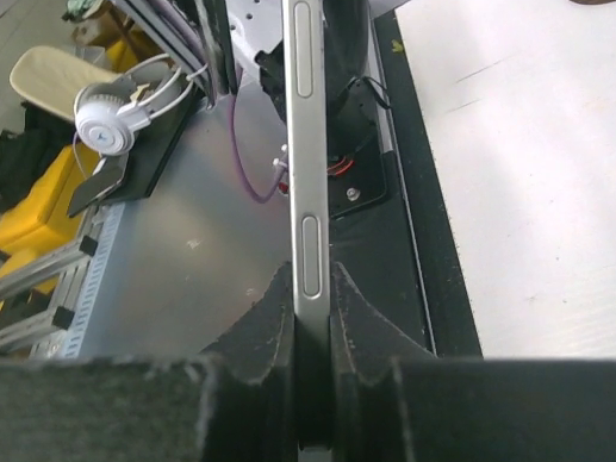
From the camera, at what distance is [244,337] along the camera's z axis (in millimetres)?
88

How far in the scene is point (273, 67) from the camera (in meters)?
0.411

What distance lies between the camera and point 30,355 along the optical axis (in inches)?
26.59

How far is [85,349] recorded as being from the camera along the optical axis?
61.0 centimetres

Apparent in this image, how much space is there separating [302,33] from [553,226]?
1.053 feet

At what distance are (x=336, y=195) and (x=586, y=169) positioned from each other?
0.230 m

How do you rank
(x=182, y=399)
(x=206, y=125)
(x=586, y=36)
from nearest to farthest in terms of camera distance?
(x=182, y=399) → (x=586, y=36) → (x=206, y=125)

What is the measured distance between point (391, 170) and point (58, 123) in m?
2.487

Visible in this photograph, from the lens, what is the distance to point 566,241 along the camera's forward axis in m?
0.337

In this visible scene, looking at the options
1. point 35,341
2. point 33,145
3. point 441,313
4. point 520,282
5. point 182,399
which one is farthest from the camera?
point 33,145

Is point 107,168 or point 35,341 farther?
point 107,168

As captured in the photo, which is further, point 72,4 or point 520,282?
point 72,4

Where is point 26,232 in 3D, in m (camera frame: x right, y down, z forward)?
(-1.286, 0.007, 2.140)

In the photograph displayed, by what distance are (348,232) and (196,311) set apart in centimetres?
20.0

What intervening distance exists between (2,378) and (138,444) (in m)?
0.012

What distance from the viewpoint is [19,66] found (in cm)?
207.2

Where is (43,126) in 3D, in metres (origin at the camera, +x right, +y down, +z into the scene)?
(-1.407, -0.556, 2.470)

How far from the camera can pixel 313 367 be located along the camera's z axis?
103 millimetres

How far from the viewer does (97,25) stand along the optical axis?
95.27 inches

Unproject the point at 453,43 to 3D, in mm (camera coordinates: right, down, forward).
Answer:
(169, -219, 528)

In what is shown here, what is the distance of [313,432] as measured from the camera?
0.350ft

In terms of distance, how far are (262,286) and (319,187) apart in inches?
15.85

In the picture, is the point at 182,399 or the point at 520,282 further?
the point at 520,282
